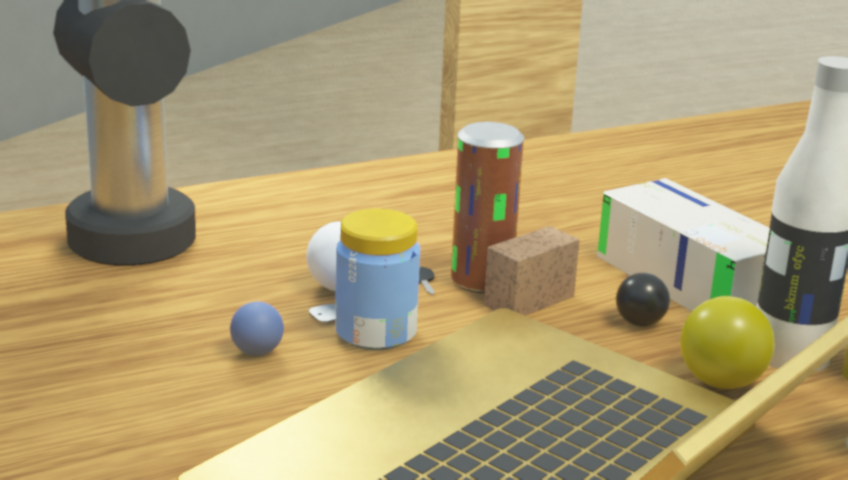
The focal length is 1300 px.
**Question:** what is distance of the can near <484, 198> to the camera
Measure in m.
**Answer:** Roughly 1.035 metres.

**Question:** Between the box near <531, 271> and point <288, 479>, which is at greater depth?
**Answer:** The box near <531, 271>.

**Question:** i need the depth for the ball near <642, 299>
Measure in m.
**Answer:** Roughly 1.006 metres.

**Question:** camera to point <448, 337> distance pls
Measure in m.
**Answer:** Roughly 0.976 metres.

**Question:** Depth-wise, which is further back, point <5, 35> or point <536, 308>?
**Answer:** Point <5, 35>.

